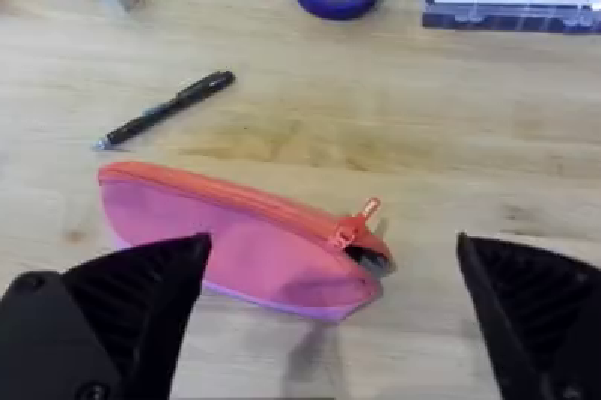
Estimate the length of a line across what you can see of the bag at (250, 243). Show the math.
Physical size ≈ 22.8 cm
Edge pixels: (109, 221), (391, 266)
Size in pixels = √((391 - 109)² + (266 - 221)²) = 286 px
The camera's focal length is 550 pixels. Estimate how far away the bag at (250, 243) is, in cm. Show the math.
Distance from the camera = focal length × physical size / size in pixels = 550 × 22.8 / 286 = 43.8 cm
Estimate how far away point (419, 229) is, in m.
0.473
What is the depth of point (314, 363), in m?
0.435
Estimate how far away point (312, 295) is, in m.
0.409
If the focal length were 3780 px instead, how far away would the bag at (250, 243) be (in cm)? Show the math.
Distance from the camera = focal length × physical size / size in pixels = 3780 × 22.8 / 286 = 301.3 cm
